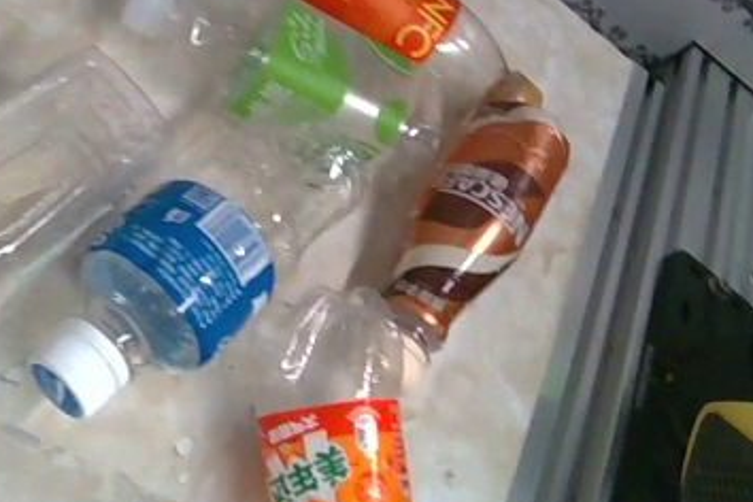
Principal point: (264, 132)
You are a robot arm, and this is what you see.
Tell me the x, y, z offset in inches from the gripper's fingertips to the blue-labelled bottle, along camera axes x forward, y left, z up.

[8.2, 1.2, -0.6]

